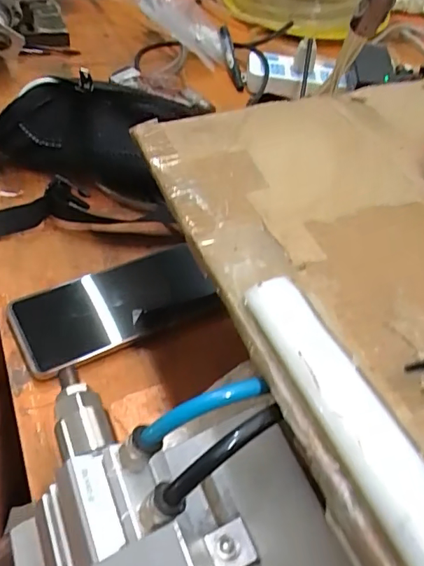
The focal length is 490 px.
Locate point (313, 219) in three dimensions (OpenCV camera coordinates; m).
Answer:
(0.060, -0.037, 0.292)

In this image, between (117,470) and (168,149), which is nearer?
(117,470)

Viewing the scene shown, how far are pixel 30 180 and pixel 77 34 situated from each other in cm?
39.6

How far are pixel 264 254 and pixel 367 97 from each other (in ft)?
0.716

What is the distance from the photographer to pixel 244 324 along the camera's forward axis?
0.765 ft

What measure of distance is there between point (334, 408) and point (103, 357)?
8.83 inches

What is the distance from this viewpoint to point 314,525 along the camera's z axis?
24.9 cm

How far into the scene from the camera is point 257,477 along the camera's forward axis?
0.269 m

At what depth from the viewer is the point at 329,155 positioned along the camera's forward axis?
0.338 m

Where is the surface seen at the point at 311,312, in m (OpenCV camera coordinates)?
(0.045, 0.014, 0.223)

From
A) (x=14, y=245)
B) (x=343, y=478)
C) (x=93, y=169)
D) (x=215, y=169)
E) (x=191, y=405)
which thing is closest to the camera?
(x=343, y=478)

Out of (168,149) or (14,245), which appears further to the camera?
(14,245)

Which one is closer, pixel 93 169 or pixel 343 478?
pixel 343 478

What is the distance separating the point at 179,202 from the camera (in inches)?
11.86

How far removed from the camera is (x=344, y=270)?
261mm

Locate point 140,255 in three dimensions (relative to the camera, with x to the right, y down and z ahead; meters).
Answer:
(-0.064, -0.024, 0.441)

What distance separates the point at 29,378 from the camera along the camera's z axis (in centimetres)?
35.9

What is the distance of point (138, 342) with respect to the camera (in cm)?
38.8

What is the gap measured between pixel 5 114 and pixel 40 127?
1.35 inches

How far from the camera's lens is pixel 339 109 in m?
0.380

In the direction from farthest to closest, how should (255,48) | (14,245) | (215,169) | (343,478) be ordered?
1. (255,48)
2. (14,245)
3. (215,169)
4. (343,478)

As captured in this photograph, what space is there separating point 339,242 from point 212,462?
14.2 centimetres

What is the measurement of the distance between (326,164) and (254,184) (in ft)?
0.185
